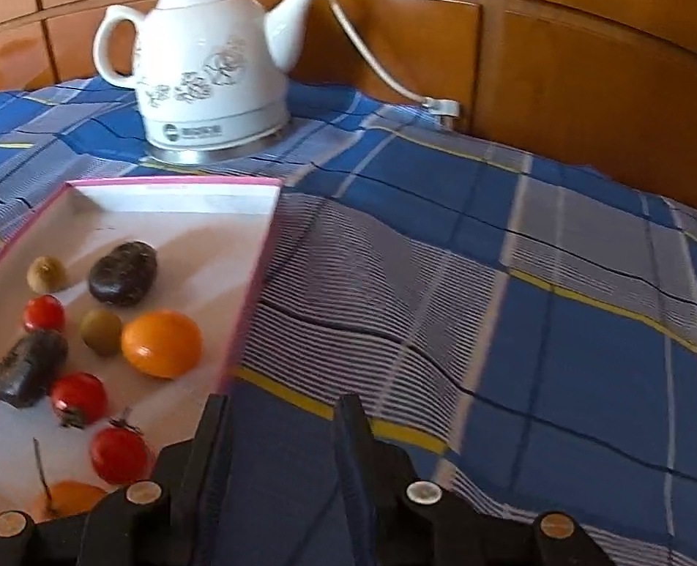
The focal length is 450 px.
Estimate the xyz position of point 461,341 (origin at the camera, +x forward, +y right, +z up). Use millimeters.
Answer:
(250, 65, -33)

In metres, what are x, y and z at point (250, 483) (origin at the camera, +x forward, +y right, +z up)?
(0.176, -0.040, -0.086)

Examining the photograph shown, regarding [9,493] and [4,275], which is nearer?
[9,493]

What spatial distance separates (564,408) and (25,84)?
1.068 m

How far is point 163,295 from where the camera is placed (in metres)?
0.256

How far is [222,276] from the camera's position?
0.888 ft

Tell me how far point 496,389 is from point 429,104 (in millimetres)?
328

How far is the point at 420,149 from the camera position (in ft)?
1.389

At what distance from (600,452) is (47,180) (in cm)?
49.9

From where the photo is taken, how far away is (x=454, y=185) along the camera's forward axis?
37.4 centimetres

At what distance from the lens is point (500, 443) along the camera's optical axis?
201 millimetres

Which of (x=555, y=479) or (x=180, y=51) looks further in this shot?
(x=180, y=51)

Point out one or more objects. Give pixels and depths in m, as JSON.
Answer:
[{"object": "blue checked cloth", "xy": [586, 348], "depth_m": 0.249}]

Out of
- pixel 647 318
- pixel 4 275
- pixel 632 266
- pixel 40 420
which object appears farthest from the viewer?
pixel 632 266

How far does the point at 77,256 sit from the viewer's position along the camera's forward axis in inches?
11.18

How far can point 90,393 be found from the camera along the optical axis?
0.178 meters

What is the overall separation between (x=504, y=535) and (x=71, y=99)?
784mm

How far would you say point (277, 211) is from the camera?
286 millimetres
